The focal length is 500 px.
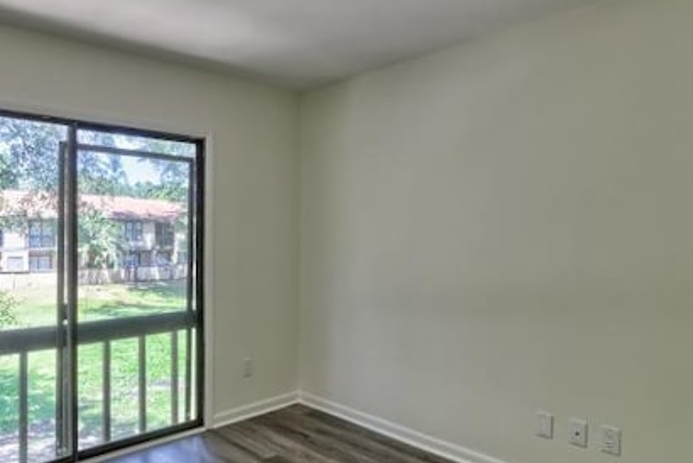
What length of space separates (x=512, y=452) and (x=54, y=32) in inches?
132

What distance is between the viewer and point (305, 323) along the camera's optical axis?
12.8 ft

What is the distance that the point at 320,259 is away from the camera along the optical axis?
3.80 meters

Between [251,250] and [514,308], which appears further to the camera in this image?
[251,250]

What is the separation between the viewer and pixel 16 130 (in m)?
2.45

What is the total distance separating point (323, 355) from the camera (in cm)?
377

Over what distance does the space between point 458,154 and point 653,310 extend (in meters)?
1.23

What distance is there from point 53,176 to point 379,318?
2.22 metres

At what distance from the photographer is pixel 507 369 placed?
2.86 metres

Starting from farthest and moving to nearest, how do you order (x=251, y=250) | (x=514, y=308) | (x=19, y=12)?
(x=251, y=250)
(x=514, y=308)
(x=19, y=12)

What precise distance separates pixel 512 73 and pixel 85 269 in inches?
103

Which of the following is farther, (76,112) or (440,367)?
(440,367)

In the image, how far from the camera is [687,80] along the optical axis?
7.76 ft

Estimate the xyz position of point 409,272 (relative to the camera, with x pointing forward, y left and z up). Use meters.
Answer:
(3.28, -0.38, -0.27)

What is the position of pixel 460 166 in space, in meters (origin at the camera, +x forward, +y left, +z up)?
(3.05, -0.64, 0.37)

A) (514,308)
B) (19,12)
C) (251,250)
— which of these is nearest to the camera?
(19,12)

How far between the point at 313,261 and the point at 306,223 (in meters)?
0.30

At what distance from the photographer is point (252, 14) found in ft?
8.16

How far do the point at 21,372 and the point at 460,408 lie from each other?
8.21 ft

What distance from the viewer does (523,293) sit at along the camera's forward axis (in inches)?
110

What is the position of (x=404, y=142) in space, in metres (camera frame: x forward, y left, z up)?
(3.31, -0.35, 0.57)

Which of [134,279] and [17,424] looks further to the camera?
[134,279]

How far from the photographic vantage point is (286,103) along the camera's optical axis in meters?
3.85
